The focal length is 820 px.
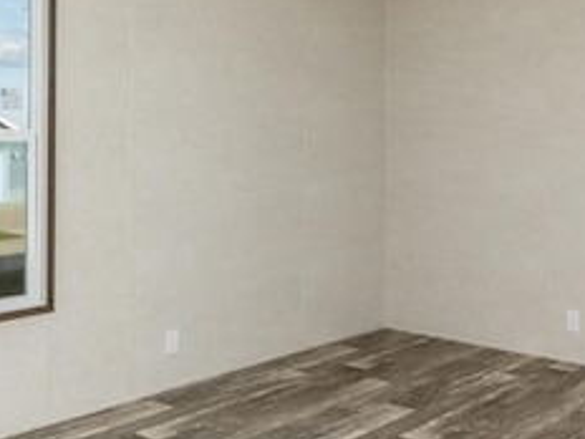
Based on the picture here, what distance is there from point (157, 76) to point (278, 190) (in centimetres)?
109

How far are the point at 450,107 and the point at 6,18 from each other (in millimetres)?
2754

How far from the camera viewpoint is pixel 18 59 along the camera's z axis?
3.86 m

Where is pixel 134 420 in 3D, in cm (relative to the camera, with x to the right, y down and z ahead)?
(-72, 93, 403)

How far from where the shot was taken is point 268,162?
492cm

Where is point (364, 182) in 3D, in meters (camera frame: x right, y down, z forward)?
(0.50, -0.25, 5.56)

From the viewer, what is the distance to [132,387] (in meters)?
4.30

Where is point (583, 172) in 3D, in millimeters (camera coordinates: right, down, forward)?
(1711, -274, 4665)

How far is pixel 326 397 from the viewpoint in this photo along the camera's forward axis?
14.1 feet

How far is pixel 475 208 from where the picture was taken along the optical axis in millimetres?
5208

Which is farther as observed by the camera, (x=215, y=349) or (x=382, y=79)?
(x=382, y=79)

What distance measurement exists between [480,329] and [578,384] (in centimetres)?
95

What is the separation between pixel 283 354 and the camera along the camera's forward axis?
5.07 metres

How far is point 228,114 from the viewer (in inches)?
184

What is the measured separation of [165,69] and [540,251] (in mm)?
2445

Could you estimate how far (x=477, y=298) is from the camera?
525cm

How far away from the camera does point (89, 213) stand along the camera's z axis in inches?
161

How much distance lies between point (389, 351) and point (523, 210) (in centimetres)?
121

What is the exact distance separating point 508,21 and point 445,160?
990 millimetres

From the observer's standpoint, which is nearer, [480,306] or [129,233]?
[129,233]
